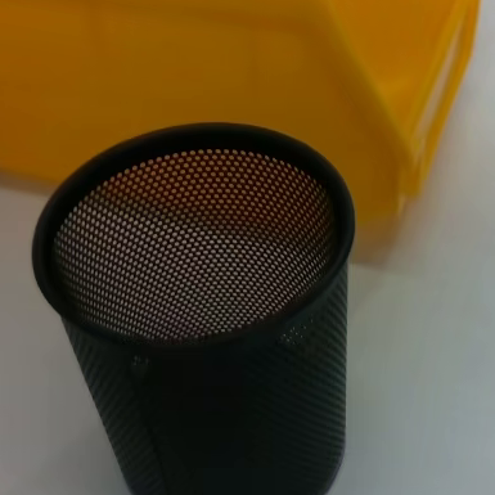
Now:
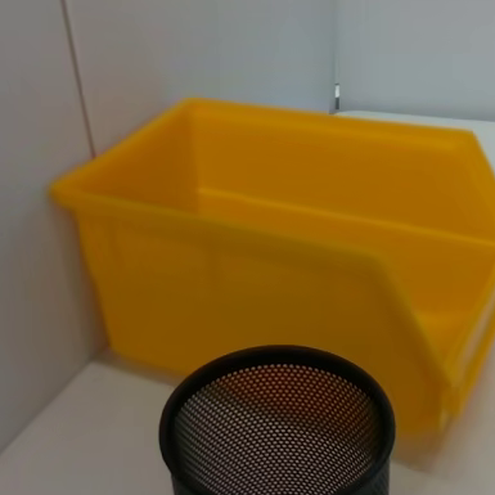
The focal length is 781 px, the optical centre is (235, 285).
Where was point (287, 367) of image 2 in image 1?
[204, 152]
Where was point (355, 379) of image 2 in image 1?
[296, 159]
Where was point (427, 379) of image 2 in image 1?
[382, 155]
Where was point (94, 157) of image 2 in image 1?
out of view
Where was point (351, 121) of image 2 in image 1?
out of view
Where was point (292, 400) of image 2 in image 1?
[215, 197]
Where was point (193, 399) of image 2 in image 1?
[77, 211]
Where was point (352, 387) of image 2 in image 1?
[293, 170]
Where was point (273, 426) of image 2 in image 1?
[194, 233]
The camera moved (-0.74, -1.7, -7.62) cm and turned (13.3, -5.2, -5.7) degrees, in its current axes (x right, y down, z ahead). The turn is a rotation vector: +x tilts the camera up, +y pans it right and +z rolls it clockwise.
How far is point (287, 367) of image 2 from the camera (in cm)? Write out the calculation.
Same point in image 1: (204, 152)
Lens distortion: small
Corrected for the turn = (204, 152) rotated by (-13.3, 5.2, 5.7) degrees = (279, 336)
Parallax in y = 336 - 367 = -31 px
Pixels from centre = 336 - 285 = 51 px
Depth = (focal length * move down - pixels from centre * move ahead) / parallax = (781 * (-1.7) - 51 * (-7.62)) / (-31) = (-1327.7 - (-388.62)) / (-31) = -939.08 / (-31) = 30.3 cm
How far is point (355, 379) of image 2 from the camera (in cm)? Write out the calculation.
Same point in image 1: (296, 159)
Lens distortion: small
Corrected for the turn = (296, 159) rotated by (-13.3, 5.2, 5.7) degrees = (371, 351)
Parallax in y = 351 - 379 = -28 px
Pixels from centre = 351 - 285 = 66 px
Depth = (focal length * move down - pixels from centre * move ahead) / parallax = (781 * (-1.7) - 66 * (-7.62)) / (-28) = (-1327.7 - (-502.92)) / (-28) = -824.78 / (-28) = 29.5 cm
